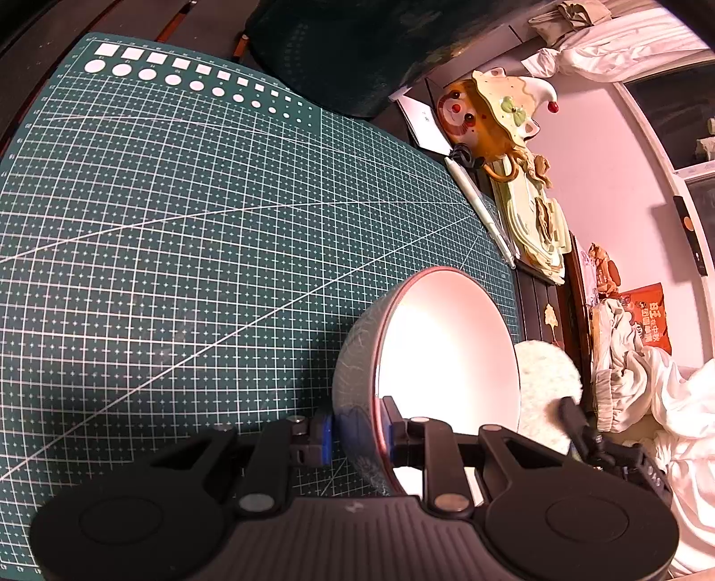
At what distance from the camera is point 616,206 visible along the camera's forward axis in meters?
1.180

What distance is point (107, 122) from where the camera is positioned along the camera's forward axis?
3.57 inches

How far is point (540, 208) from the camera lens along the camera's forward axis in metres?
0.363

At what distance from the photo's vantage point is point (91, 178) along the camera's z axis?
8.7 centimetres

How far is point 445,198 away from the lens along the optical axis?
0.792ft

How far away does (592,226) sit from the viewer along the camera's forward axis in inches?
49.57

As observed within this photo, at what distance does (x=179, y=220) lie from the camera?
0.114 meters
